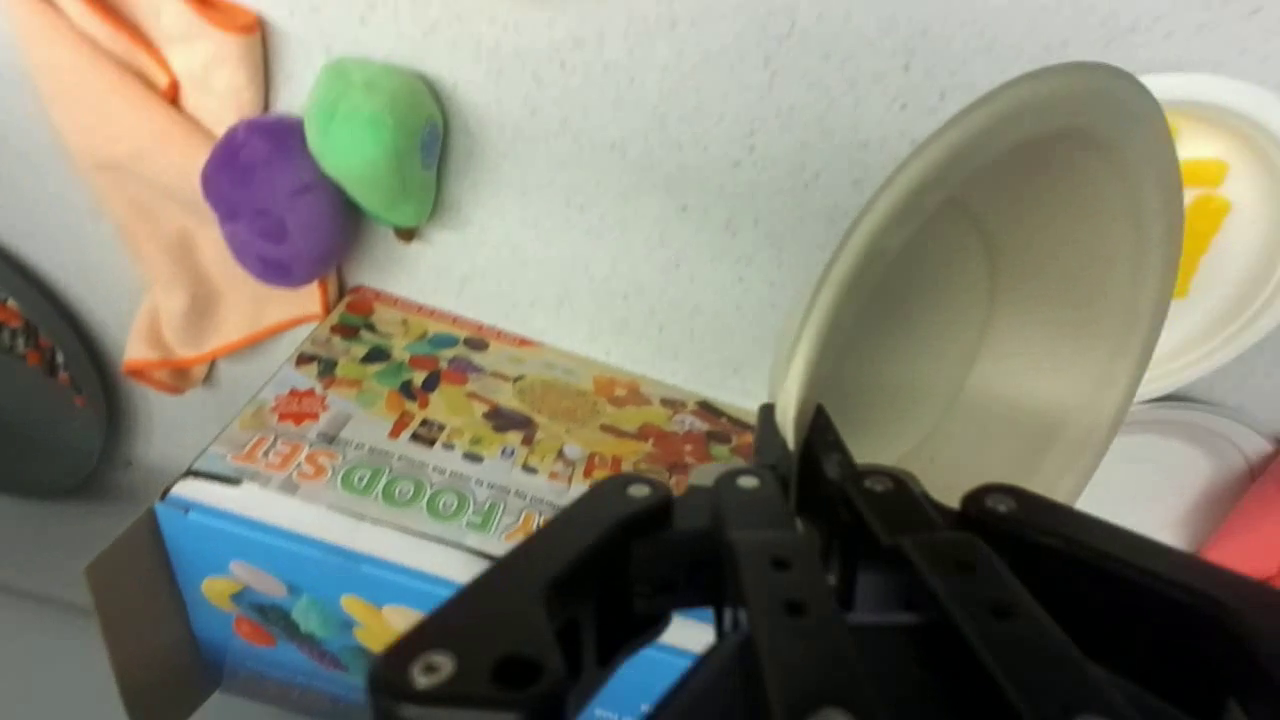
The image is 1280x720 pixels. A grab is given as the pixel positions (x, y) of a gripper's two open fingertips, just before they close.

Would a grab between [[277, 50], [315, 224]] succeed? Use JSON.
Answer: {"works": false, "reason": "misses"}

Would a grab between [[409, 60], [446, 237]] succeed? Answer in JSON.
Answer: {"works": false, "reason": "slips"}

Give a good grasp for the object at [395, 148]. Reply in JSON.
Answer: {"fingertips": [[300, 85], [449, 198]]}

